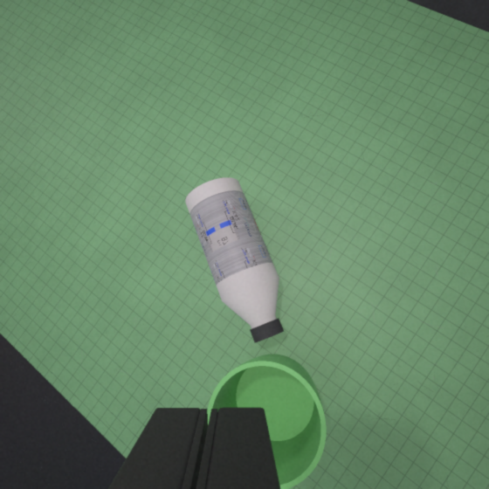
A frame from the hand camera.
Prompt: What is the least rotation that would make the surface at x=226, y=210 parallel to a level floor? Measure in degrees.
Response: 19

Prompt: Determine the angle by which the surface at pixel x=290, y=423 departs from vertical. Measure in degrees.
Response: 90

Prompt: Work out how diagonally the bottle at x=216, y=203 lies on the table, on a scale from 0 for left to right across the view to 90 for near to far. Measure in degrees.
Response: 68

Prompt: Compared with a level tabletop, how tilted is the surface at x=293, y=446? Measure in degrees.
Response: 86

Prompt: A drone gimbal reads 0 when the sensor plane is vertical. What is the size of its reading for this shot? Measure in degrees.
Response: 75

